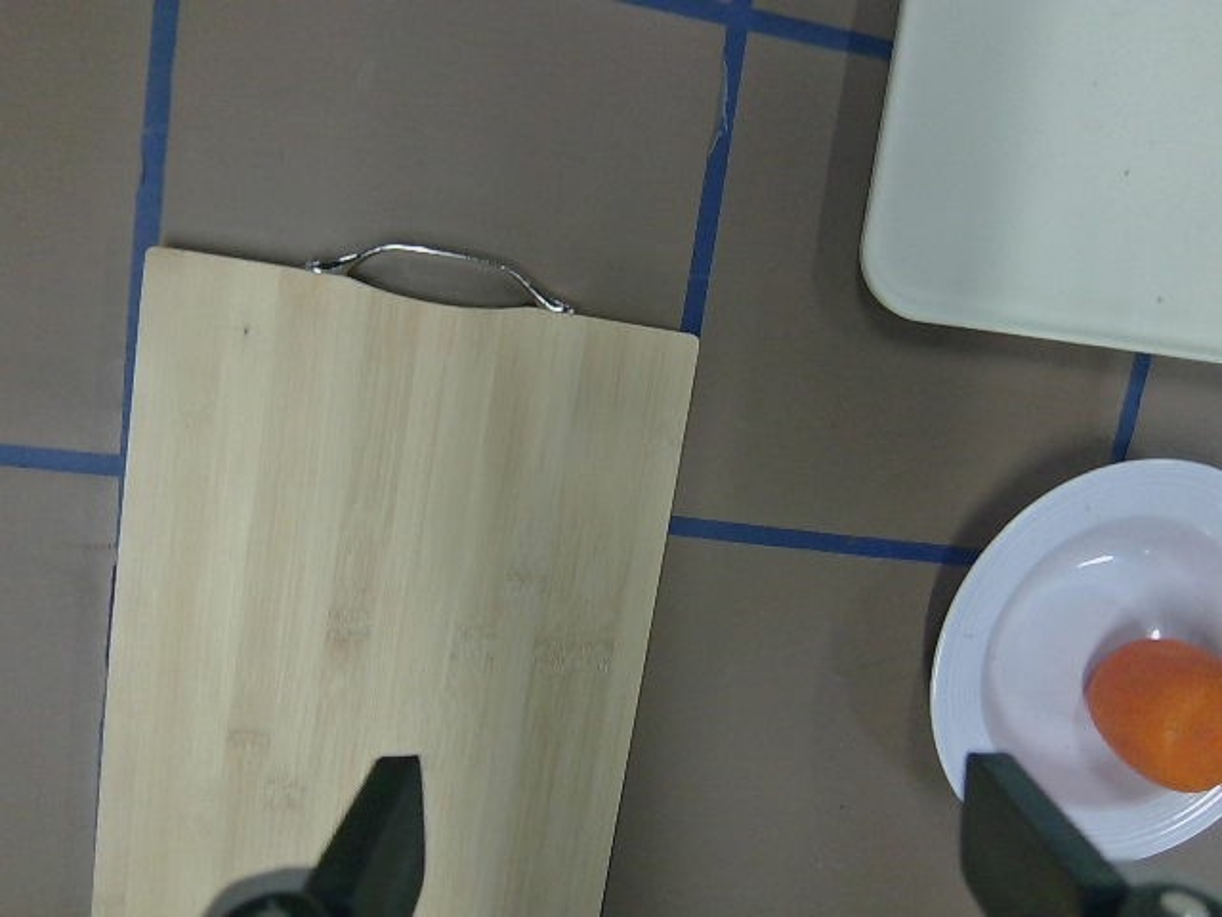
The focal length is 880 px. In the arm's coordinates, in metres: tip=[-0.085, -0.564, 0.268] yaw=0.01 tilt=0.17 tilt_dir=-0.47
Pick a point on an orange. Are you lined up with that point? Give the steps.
Orange: at (1156, 692)
Where the gripper would land: (561, 487)
Gap right in the image ~ 0.293 m
Gap up in the image ~ -0.110 m
Image right, in the arm's axes = (cos(yaw), sin(yaw)) = (cos(0.01), sin(0.01)) = (1.000, 0.010)
Image up, in the arm's axes = (-sin(yaw), cos(yaw)) = (-0.010, 1.000)
Move = gap right * image right + gap up * image up = 0.293 * (1.000, 0.010) + (-0.110) * (-0.010, 1.000) = (0.294, -0.107) m
Goal = tip + move = (-0.085, -0.564) + (0.294, -0.107) = (0.209, -0.671) m
Length of the move = sqrt(0.294**2 + (-0.107)**2) = 0.313 m
Lined up (within 0.02 m)? 0.313 >= 0.02, so no
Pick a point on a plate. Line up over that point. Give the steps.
Plate: at (1110, 562)
Where the gripper would land: (561, 487)
Gap right in the image ~ 0.288 m
Gap up in the image ~ -0.053 m
Image right, in the arm's axes = (cos(yaw), sin(yaw)) = (cos(0.01), sin(0.01)) = (1.000, 0.010)
Image up, in the arm's axes = (-sin(yaw), cos(yaw)) = (-0.010, 1.000)
Move = gap right * image right + gap up * image up = 0.288 * (1.000, 0.010) + (-0.053) * (-0.010, 1.000) = (0.289, -0.050) m
Goal = tip + move = (-0.085, -0.564) + (0.289, -0.050) = (0.204, -0.614) m
Length of the move = sqrt(0.289**2 + (-0.050)**2) = 0.293 m
Lined up before the move (within 0.02 m)? 0.293 >= 0.02, so no
